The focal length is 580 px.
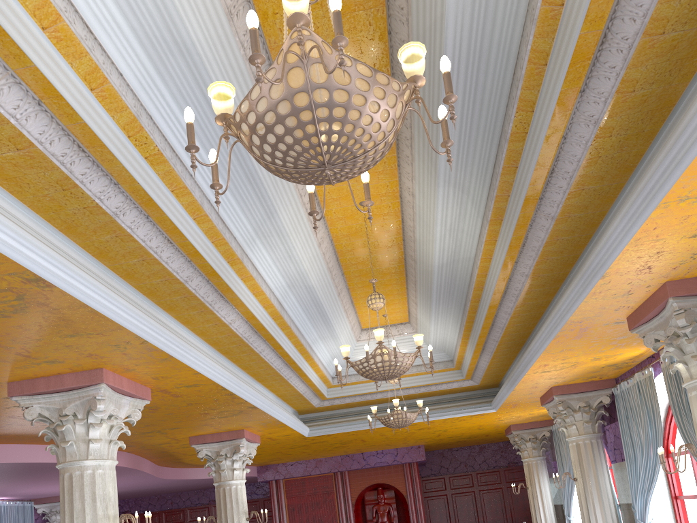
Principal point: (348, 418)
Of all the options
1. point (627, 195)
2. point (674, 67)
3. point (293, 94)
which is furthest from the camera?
point (627, 195)

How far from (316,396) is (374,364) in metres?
5.61

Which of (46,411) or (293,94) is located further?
(46,411)

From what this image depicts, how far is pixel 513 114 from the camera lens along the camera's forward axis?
410cm

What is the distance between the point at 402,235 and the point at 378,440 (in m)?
7.77

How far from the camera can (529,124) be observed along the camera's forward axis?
13.7ft

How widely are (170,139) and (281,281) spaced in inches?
118

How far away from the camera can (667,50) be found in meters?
3.21

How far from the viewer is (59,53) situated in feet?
10.2

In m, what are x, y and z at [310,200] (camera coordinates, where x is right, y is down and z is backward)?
(-0.19, -1.07, -2.87)

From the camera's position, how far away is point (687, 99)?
363 centimetres

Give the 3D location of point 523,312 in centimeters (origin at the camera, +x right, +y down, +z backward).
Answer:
(227, -137, -756)

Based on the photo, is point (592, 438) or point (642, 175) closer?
point (642, 175)

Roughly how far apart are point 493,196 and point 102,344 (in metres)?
3.72

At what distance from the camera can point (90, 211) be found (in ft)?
13.4

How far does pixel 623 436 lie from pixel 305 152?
28.8ft

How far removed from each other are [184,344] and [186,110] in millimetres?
3741

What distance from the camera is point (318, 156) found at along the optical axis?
2287 mm

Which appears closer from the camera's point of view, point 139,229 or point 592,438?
point 139,229

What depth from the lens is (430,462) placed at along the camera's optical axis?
1904 cm

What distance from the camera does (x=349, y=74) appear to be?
6.81 ft

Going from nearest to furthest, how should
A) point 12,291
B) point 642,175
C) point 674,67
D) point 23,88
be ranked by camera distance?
point 23,88
point 674,67
point 12,291
point 642,175

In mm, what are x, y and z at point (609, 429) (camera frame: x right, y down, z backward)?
(4750, 201, -10608)
